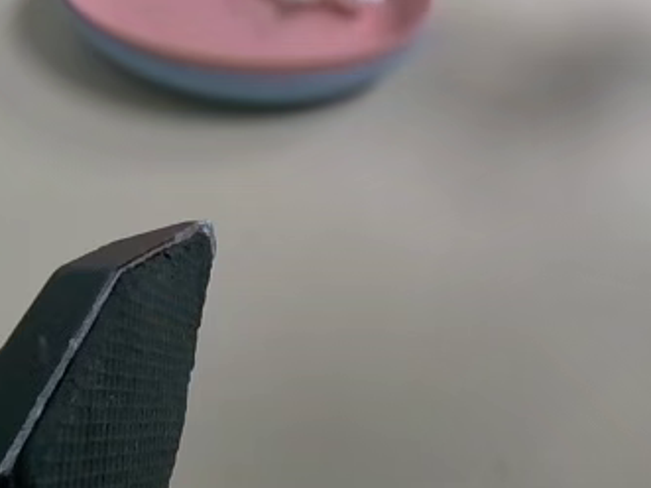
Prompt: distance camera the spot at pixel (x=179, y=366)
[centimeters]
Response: 9.4 centimeters

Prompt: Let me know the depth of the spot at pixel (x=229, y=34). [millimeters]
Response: 378 millimeters

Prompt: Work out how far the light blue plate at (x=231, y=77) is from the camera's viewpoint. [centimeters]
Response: 32.6 centimeters

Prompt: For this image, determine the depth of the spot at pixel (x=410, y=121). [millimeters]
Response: 353 millimeters

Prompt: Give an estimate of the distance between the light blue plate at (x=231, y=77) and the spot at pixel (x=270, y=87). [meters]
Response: 0.018 meters

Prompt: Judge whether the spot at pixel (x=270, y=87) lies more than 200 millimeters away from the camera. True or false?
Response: True

